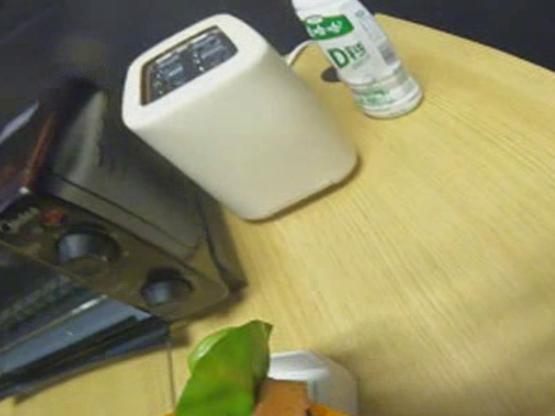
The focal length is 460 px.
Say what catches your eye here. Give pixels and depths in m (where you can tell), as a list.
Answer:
- toaster oven [58,277]
- white toaster [240,115]: 0.303 m
- bottle [356,45]
- round wooden table [536,263]: 0.250 m

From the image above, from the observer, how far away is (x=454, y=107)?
364mm

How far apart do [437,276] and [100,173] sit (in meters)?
0.23

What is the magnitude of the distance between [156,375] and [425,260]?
226 millimetres

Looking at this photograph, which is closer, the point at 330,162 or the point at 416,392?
the point at 416,392

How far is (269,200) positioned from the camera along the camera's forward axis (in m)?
0.36

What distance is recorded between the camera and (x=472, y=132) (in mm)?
338

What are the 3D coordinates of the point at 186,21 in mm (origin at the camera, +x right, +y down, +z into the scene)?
(-128, -316, 615)

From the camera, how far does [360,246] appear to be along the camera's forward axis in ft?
1.04

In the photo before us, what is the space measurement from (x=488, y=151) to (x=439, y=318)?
0.15 metres

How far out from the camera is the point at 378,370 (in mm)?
254

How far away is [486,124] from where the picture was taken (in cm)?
33.6

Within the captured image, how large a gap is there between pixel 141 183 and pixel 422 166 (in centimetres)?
20.8

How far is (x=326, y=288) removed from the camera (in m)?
0.31

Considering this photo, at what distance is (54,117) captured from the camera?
28.4cm

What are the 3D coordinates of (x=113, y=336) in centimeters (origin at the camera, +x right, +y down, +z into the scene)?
(-13.6, 12.0, 34.9)

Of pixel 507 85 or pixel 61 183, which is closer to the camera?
pixel 61 183
